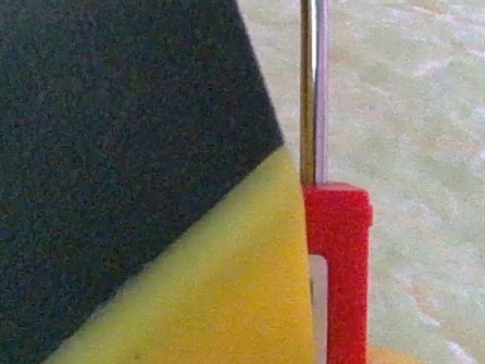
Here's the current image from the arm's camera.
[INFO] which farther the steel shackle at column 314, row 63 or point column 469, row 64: Point column 469, row 64.
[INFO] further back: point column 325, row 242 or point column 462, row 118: Point column 462, row 118.
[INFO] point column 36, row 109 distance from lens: 0.042 m.
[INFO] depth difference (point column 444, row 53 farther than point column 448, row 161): 0.078 m.
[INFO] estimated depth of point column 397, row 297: 0.323 m.
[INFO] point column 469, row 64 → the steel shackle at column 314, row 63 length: 0.418 m.
